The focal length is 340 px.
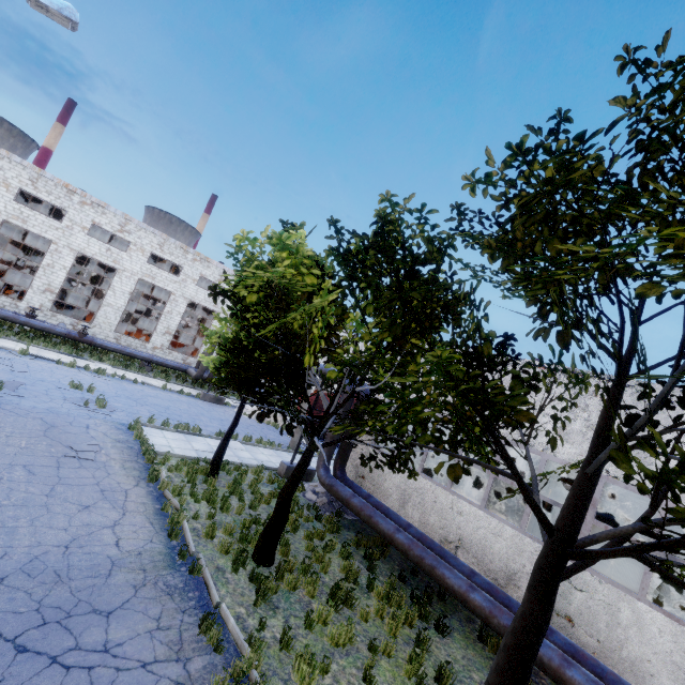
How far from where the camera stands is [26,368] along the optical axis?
54.1 ft

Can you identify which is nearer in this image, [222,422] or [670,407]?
[670,407]

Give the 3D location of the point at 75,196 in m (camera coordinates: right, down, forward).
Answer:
(-20.69, -11.32, 26.53)

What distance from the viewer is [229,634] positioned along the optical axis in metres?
6.22

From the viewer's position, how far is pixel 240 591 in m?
7.39

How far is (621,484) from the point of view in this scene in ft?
29.8

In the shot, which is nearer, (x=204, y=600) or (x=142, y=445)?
(x=204, y=600)

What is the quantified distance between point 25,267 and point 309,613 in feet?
164

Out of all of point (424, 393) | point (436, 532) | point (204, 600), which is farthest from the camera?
point (424, 393)

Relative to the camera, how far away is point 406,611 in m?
8.54

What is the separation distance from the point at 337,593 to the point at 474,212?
8950 mm

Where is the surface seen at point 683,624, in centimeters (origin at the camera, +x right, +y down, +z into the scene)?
(753, 623, 757)

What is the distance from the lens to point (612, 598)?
27.7 feet

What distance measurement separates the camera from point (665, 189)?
3.06 metres

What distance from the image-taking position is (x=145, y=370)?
2609 cm

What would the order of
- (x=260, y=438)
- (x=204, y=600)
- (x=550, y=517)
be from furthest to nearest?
(x=550, y=517), (x=260, y=438), (x=204, y=600)

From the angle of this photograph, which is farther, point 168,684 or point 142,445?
point 142,445

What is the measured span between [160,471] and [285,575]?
5298mm

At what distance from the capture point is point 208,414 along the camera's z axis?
70.3 ft

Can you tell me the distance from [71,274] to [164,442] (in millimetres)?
40130

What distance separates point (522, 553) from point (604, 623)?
2108 millimetres

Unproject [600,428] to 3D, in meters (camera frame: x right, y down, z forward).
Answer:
(3.81, 1.27, 5.05)

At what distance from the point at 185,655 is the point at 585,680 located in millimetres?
7704
